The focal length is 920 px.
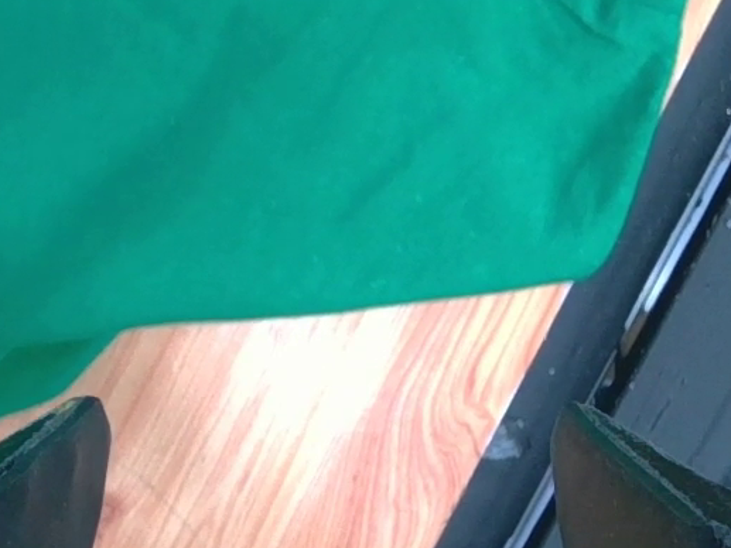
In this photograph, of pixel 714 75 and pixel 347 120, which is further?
pixel 714 75

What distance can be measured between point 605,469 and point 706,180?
237 mm

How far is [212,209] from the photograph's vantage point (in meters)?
0.275

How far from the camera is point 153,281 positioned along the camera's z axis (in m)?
0.271

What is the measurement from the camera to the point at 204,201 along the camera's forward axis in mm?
273

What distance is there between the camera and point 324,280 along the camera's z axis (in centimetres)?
29.0

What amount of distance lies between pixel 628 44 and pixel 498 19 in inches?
1.86

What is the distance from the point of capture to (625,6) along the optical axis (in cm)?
30.2

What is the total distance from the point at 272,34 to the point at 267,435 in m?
0.129

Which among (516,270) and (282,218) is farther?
(516,270)

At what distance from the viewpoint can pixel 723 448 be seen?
34.9 cm

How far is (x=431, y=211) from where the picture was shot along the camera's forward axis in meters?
0.294

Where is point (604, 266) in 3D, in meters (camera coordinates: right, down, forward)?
(0.085, -0.002, 0.333)

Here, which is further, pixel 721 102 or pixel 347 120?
pixel 721 102

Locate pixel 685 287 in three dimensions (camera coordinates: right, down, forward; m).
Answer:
(0.115, 0.005, 0.335)

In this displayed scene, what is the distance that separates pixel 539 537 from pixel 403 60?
0.603 ft

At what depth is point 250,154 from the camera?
277mm

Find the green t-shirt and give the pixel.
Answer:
(53, 75)
